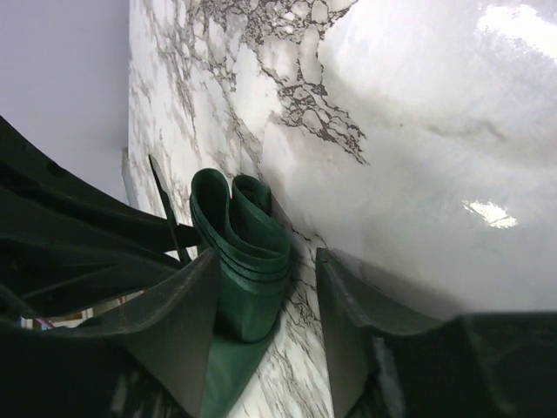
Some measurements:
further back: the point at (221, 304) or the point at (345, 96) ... the point at (221, 304)
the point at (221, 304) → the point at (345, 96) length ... 4.9 inches
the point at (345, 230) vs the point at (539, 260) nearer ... the point at (539, 260)
